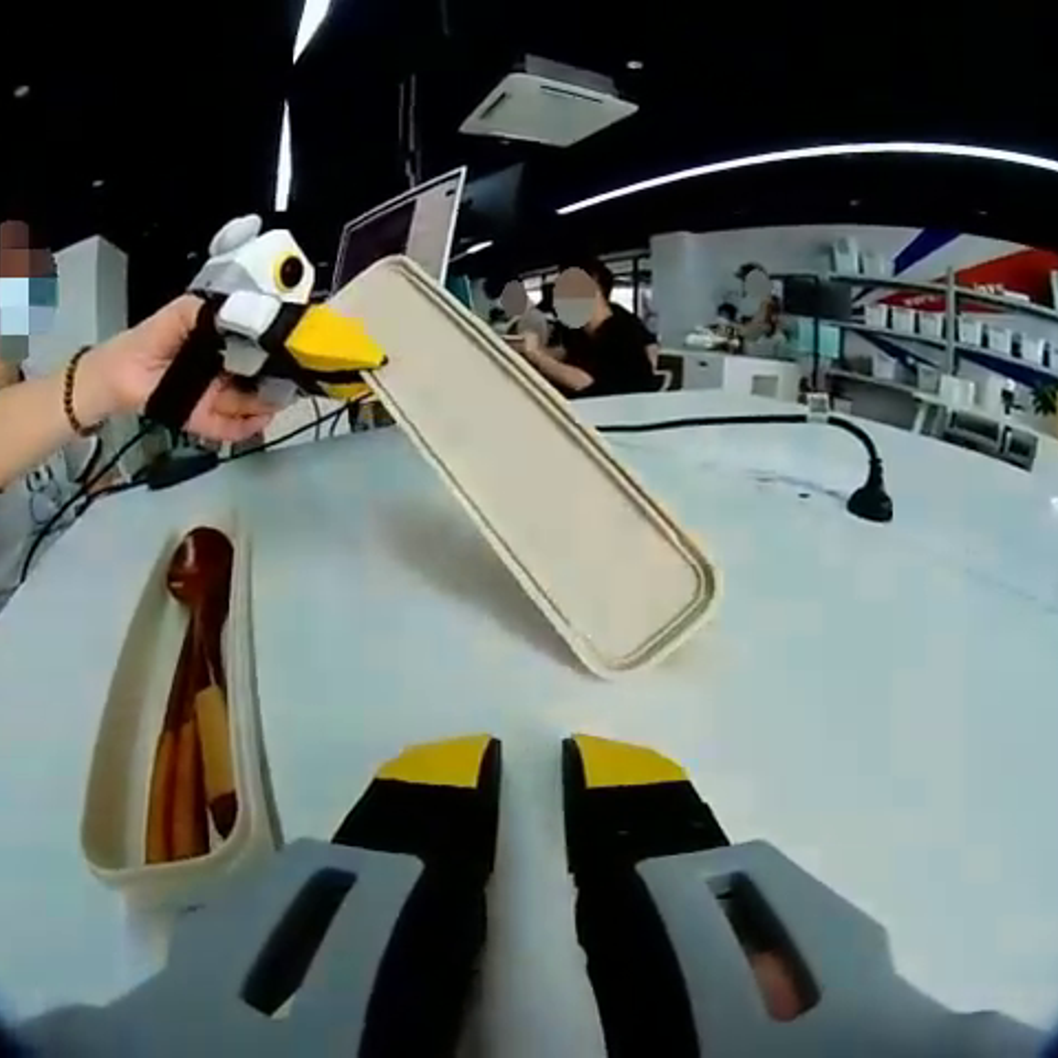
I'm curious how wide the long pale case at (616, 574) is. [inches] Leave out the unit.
2.1

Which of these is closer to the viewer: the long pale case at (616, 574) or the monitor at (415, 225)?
long pale case

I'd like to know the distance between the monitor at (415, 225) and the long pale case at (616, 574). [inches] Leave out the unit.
24.7

